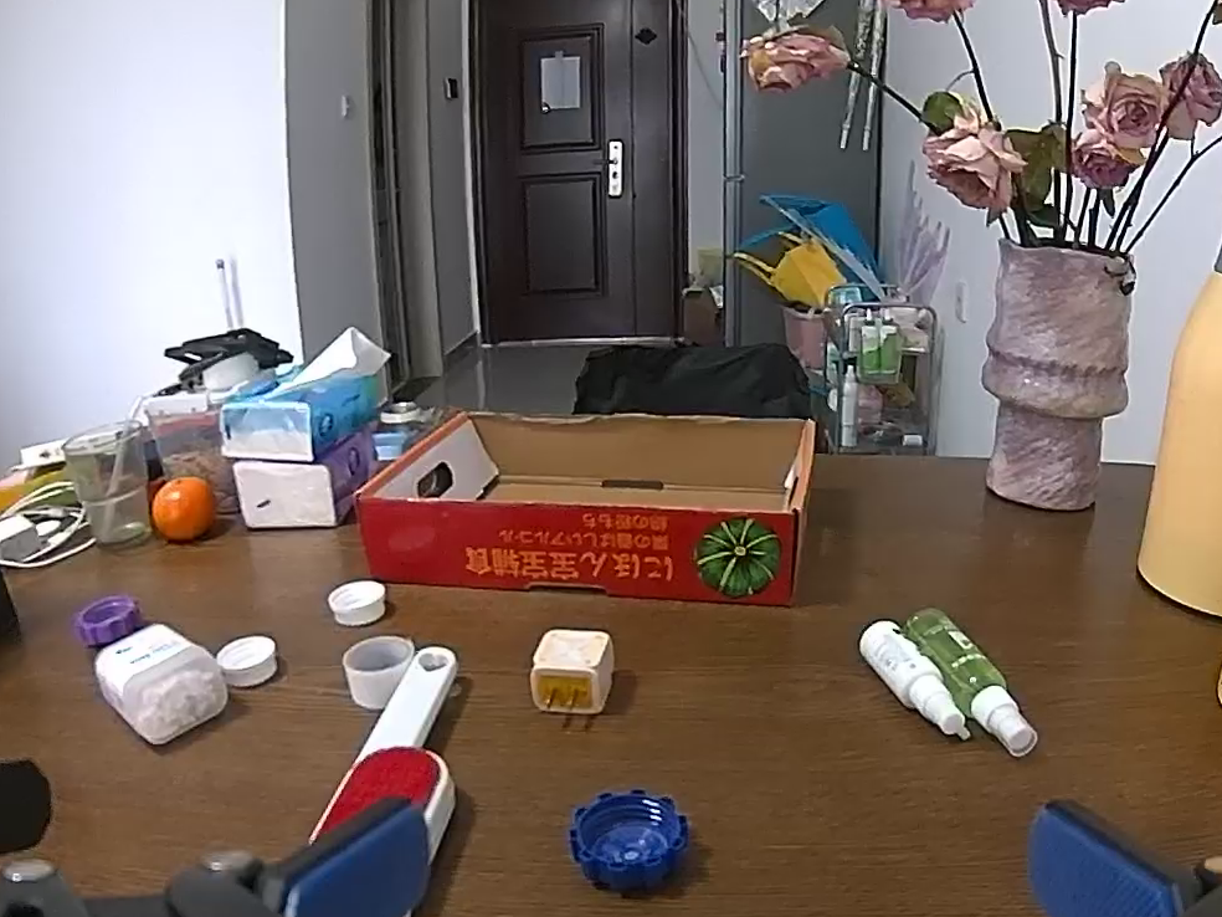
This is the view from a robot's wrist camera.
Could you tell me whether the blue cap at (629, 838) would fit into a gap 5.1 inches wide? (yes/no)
Yes.

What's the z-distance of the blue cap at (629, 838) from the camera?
17.0 inches.

